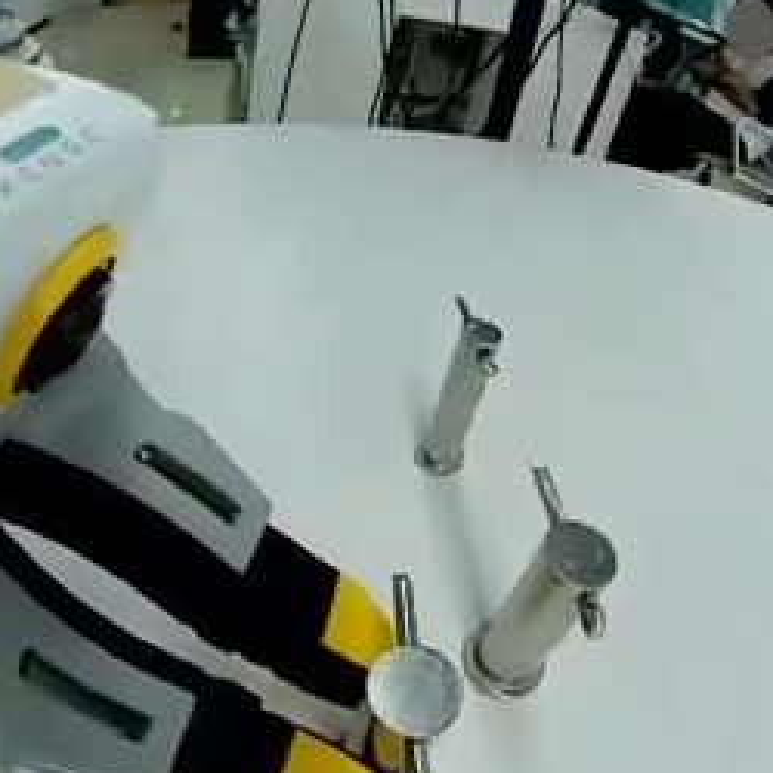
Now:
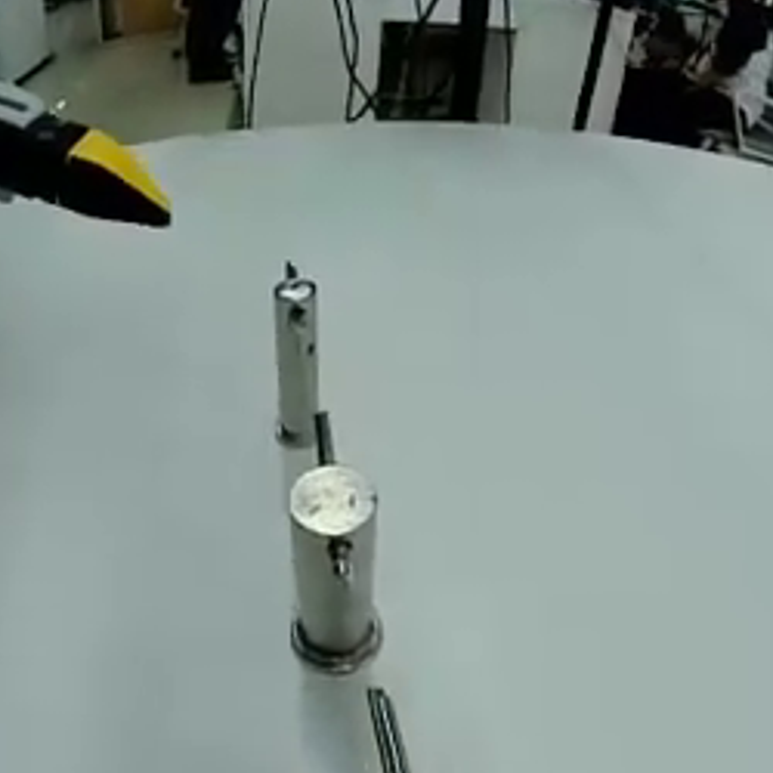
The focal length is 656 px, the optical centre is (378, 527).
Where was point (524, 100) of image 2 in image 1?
[536, 113]
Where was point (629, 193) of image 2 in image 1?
[679, 236]
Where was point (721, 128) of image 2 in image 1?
[718, 153]
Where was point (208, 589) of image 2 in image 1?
hidden
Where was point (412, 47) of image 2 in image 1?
[415, 43]
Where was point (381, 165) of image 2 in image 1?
[455, 181]
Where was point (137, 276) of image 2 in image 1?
[232, 269]
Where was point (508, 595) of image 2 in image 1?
[631, 626]
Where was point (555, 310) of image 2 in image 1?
[636, 354]
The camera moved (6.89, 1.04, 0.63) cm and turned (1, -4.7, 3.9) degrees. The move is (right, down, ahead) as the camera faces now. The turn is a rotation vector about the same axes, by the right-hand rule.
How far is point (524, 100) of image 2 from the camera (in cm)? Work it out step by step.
Match in image 1: (536, 113)
Lens distortion: too large to triangulate
Depth ~ 161.0 cm
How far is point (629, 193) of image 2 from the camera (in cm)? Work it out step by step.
Match in image 1: (679, 236)
Lens distortion: too large to triangulate
Depth ~ 41.3 cm
